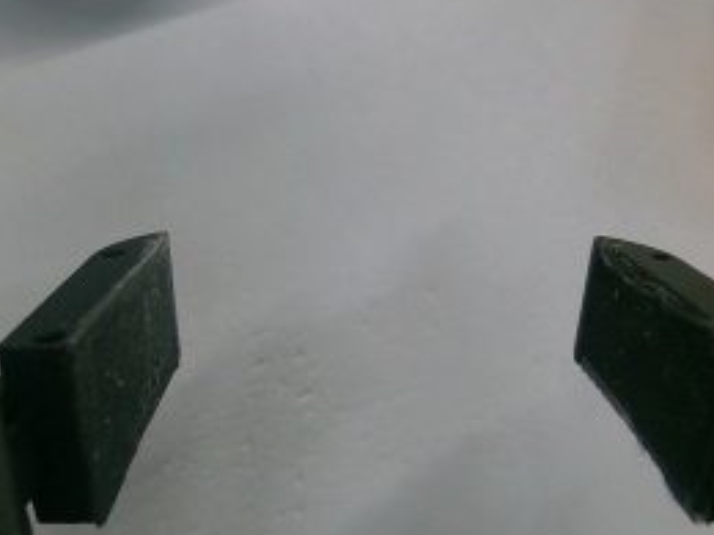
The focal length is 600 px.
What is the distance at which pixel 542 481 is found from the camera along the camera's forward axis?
5.19 inches

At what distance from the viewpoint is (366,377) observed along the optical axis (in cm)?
13.6

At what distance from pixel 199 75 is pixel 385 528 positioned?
0.13 meters

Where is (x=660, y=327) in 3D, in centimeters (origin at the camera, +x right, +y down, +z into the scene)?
(4.3, 0.9, 8.5)

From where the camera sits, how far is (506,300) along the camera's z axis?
15.2 centimetres

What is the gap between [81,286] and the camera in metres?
0.08

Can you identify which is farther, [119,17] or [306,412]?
[119,17]

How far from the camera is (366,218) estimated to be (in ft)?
0.51

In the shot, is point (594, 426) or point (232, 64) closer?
point (594, 426)

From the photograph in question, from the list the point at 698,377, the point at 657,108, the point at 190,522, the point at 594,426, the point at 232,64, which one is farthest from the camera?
the point at 657,108

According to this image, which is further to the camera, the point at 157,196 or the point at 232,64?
the point at 232,64

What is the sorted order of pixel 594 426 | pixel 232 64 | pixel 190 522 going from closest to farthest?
1. pixel 190 522
2. pixel 594 426
3. pixel 232 64

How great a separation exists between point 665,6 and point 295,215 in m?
0.17

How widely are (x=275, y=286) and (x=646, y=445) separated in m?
0.09

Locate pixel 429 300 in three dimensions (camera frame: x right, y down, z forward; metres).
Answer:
(0.018, 0.008, 0.148)

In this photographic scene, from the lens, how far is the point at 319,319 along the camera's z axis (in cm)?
14.1

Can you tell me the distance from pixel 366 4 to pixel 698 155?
0.11 metres

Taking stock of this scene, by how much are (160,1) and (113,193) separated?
0.227 feet

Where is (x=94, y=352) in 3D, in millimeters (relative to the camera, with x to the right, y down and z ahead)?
(-33, 11, 74)

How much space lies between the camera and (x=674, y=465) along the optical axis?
0.08 m

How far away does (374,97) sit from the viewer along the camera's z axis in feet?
0.58

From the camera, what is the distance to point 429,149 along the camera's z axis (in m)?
0.17

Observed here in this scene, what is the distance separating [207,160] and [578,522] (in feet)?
0.41
